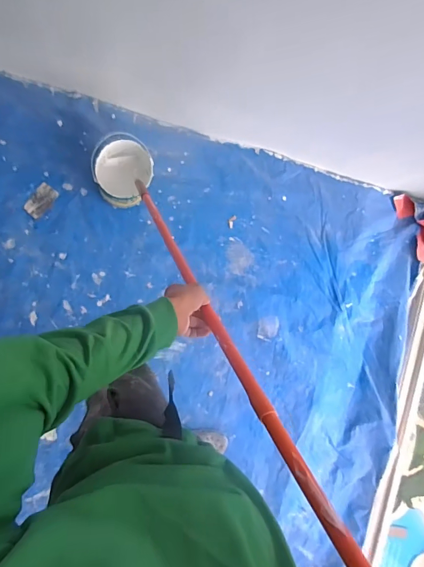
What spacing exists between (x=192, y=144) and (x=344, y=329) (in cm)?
86.3

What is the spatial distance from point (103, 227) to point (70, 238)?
11.6cm

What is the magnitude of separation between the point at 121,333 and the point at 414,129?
4.598 feet

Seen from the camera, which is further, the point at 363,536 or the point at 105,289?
the point at 363,536

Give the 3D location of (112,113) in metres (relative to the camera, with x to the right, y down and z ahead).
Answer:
(-0.338, -0.565, 1.271)

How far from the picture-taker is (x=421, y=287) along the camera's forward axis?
1535mm

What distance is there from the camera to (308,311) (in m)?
1.466

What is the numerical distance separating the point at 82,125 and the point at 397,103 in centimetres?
107.3

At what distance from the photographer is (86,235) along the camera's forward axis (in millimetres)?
1286

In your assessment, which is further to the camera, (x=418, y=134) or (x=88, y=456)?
(x=418, y=134)

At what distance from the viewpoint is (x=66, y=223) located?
1.263 meters

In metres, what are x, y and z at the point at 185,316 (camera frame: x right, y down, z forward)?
(-0.041, 0.047, 0.555)

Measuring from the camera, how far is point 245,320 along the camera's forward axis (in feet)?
4.601

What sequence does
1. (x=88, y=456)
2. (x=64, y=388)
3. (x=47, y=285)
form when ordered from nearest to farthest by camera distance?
(x=64, y=388)
(x=88, y=456)
(x=47, y=285)

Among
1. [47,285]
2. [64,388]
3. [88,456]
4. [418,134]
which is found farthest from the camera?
[418,134]

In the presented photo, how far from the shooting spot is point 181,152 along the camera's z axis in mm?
1340

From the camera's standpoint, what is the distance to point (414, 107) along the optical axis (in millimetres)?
1407

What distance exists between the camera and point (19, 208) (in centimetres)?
122.1

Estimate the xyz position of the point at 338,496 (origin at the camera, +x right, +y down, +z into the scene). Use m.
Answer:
(0.448, 0.771, 1.450)

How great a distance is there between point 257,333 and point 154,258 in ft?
1.488

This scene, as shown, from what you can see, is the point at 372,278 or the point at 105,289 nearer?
the point at 105,289

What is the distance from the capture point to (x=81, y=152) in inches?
49.57

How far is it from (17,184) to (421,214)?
1427 mm
